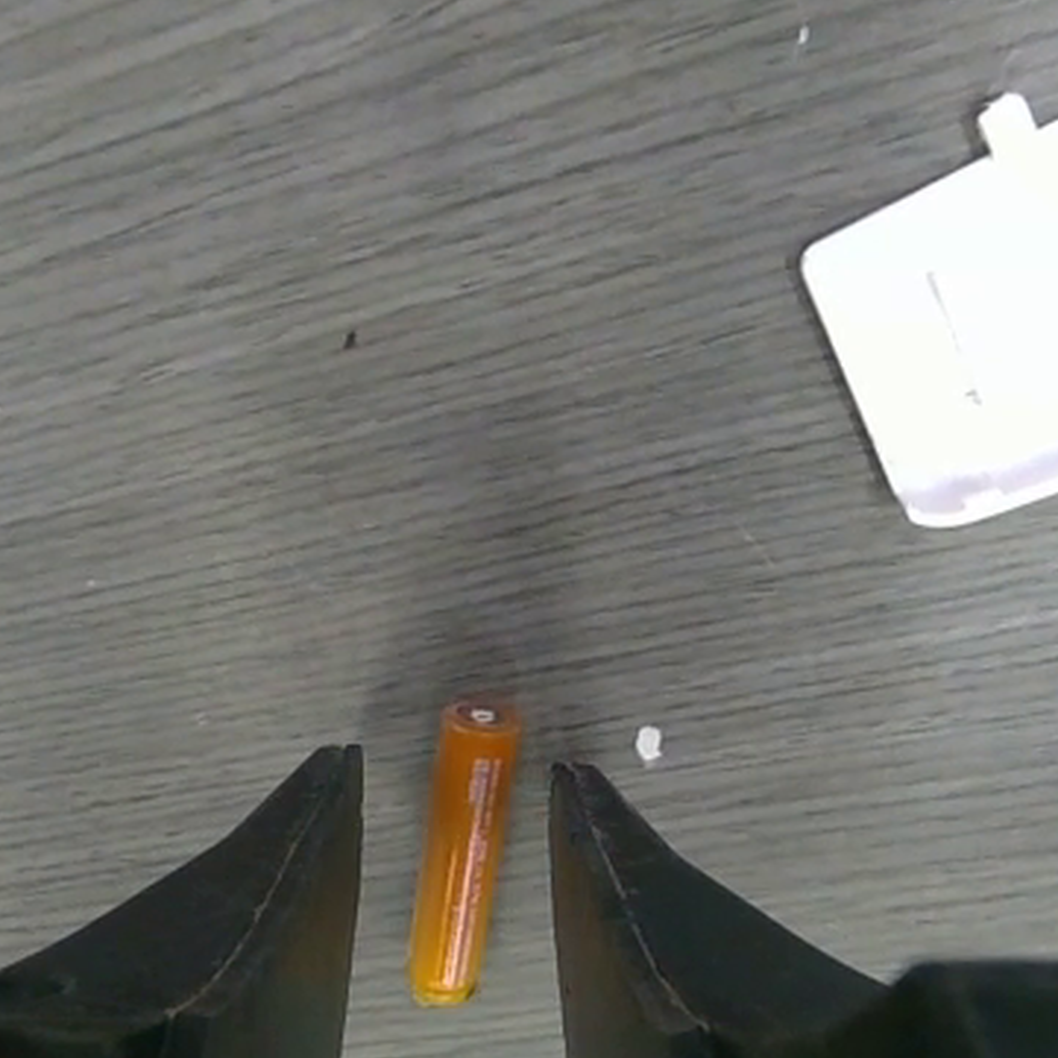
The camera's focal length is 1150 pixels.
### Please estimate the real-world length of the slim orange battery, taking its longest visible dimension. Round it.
4 cm

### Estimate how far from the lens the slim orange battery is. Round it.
14 cm

